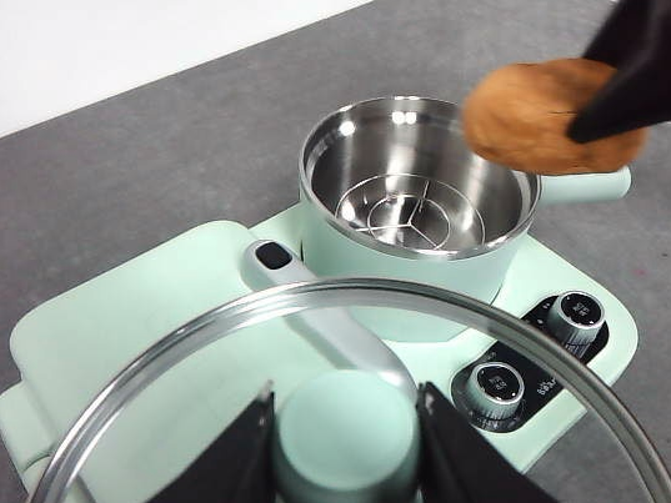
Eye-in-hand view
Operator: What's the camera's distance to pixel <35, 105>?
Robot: Approximately 61.2cm.
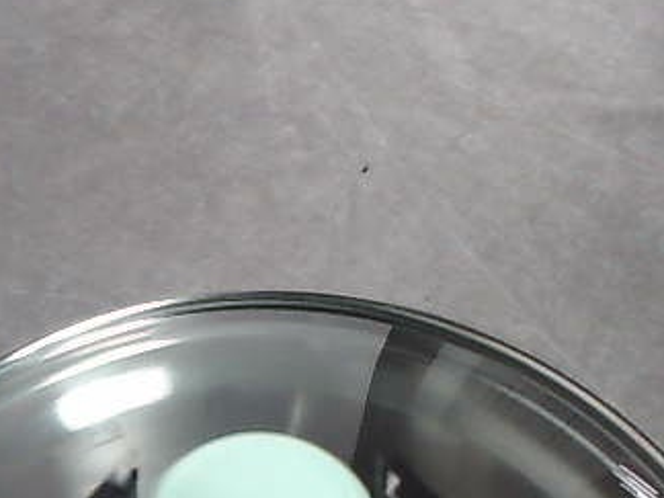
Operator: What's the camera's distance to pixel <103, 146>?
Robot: Approximately 46.6cm.
